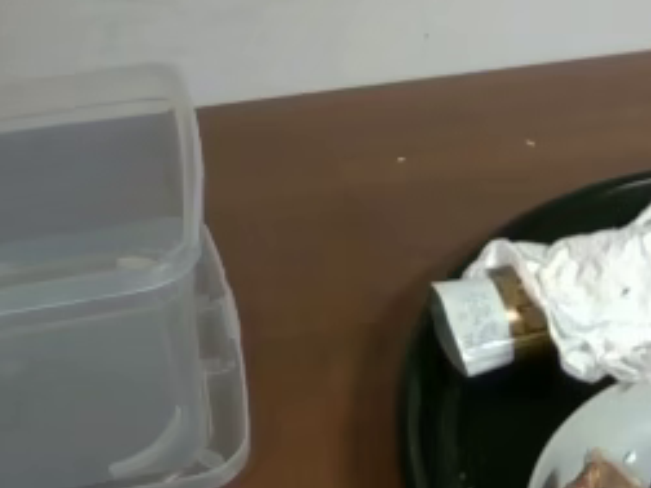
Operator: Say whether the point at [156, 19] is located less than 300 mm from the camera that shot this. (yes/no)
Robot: No
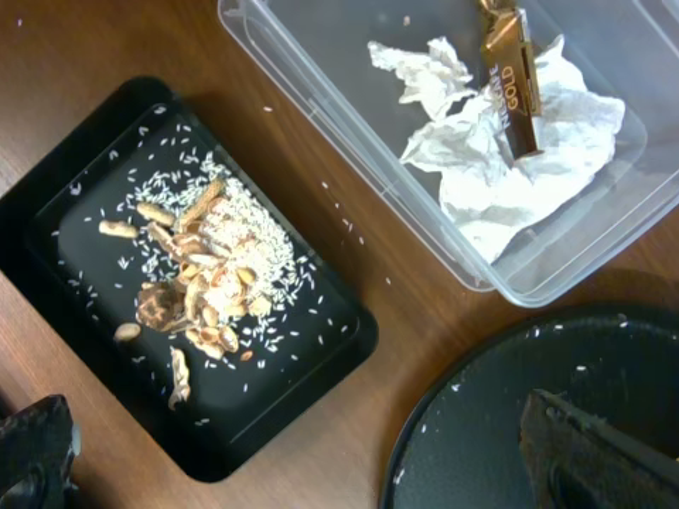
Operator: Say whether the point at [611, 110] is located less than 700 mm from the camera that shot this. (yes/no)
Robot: Yes
